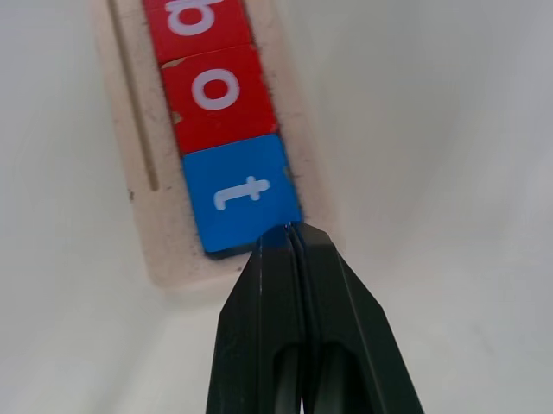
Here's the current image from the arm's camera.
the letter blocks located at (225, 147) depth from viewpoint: 10.4 centimeters
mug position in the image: Not found
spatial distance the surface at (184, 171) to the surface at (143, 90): 3.1 centimeters
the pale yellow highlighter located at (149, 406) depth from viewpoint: Not found
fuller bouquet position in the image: Not in the image
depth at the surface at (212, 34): 11.1 centimeters
